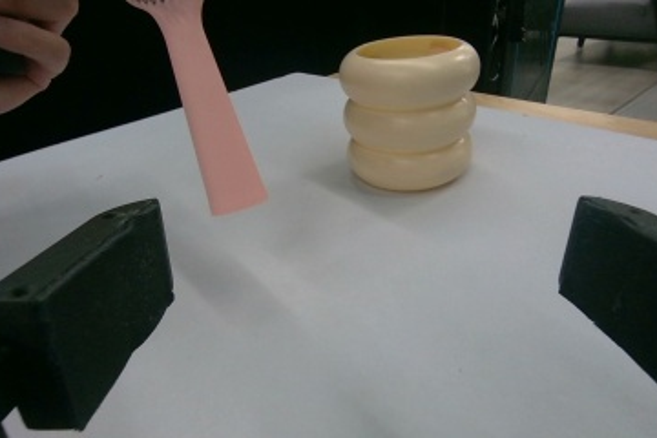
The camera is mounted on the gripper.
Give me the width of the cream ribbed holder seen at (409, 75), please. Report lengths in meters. I'd put it at 0.098 m.
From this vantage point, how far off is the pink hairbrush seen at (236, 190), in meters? 0.196 m, roughly.
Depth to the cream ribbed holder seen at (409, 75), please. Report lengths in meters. I'd estimate 0.258 m.
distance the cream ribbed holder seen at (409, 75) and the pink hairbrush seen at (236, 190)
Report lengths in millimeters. Close to 139 mm.
